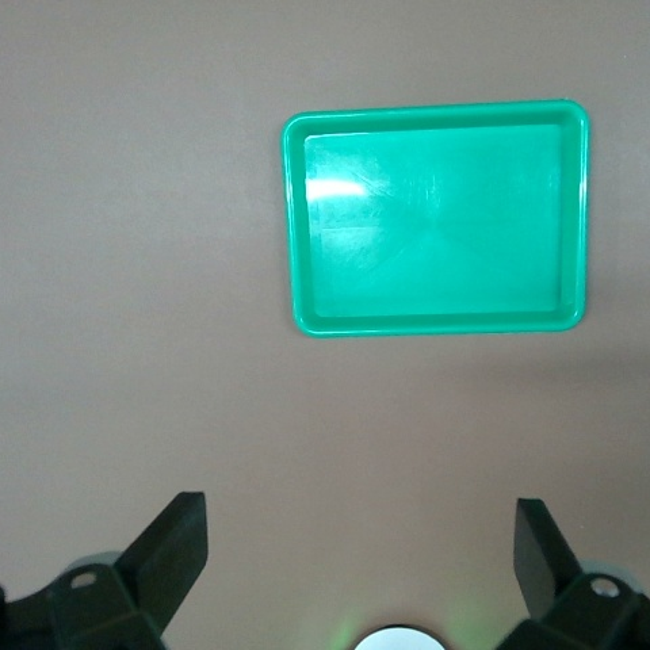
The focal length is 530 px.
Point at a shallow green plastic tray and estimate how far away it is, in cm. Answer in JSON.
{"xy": [436, 217], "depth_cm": 60.9}
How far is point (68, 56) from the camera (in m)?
0.592
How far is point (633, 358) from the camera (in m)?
0.634
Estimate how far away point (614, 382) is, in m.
0.641
